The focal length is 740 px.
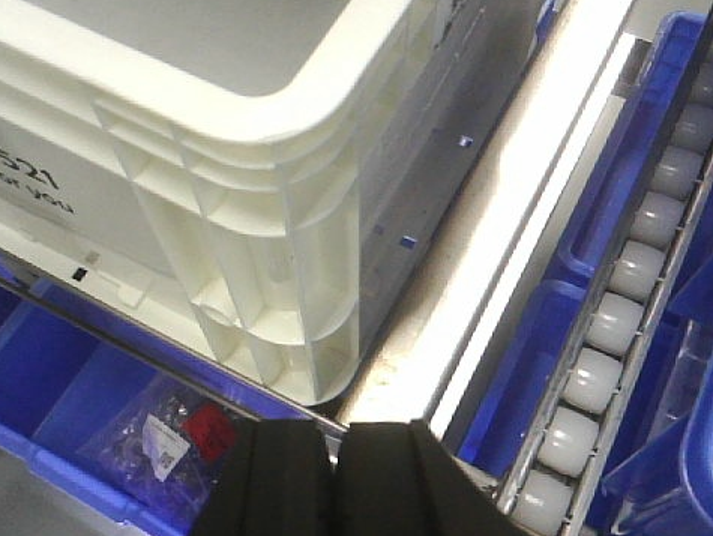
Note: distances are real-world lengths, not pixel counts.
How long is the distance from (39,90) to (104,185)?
0.248ft

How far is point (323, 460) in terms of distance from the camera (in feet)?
0.33

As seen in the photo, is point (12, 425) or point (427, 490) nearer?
point (427, 490)

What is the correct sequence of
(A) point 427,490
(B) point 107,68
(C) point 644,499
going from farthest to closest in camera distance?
(C) point 644,499, (B) point 107,68, (A) point 427,490

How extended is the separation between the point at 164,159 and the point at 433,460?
14.6cm

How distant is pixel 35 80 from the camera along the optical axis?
217 mm

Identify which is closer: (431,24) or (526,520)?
(431,24)

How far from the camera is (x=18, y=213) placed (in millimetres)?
386

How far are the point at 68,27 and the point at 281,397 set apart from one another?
20.3 cm

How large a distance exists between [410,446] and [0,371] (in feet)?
2.51

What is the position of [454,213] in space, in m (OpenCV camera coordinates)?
(0.052, -0.029, 0.401)

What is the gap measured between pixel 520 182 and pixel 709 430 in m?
0.23

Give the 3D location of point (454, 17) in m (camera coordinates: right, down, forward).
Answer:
(0.039, -0.100, 0.301)

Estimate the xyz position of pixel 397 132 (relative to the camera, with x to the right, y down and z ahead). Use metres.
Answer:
(0.015, -0.051, 0.284)

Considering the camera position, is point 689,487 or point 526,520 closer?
point 689,487

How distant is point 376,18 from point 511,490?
0.24 meters

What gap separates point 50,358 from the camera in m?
0.83

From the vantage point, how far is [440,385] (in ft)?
1.19

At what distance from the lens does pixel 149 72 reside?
19.0 cm

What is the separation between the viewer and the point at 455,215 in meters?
0.40

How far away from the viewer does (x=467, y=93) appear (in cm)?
41.4

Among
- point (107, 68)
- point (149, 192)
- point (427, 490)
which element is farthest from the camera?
point (149, 192)

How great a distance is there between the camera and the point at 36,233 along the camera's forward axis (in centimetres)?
38.6
